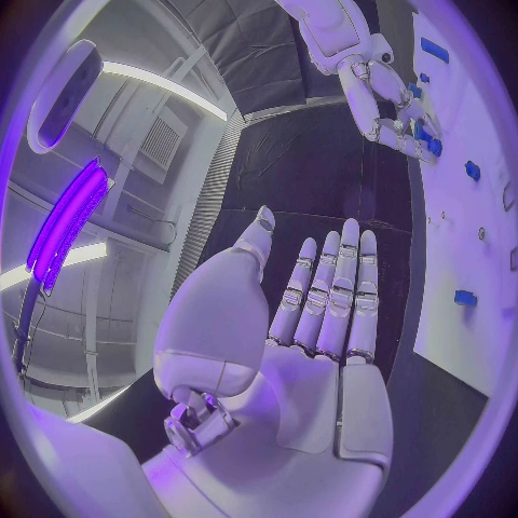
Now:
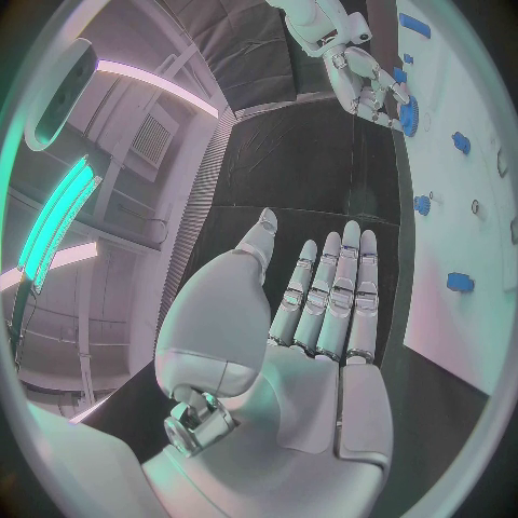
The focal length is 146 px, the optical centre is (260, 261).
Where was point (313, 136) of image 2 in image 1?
[323, 141]
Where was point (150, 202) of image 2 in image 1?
[159, 203]
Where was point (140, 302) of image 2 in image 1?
[148, 302]
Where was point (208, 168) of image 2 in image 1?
[217, 171]
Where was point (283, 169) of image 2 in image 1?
[293, 174]
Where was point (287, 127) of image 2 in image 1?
[297, 132]
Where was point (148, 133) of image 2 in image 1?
[157, 135]
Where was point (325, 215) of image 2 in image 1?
[335, 220]
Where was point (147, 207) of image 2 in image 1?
[156, 209]
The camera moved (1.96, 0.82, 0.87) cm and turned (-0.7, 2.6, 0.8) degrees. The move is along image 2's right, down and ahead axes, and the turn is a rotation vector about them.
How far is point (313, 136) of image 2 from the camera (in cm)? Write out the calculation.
Same point in image 1: (323, 141)
Lens distortion: too large to triangulate
Depth by eye ≈ 75.7 cm
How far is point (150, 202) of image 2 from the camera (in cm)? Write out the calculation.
Same point in image 1: (159, 203)
Lens distortion: too large to triangulate
Depth by eye ≈ 178.1 cm
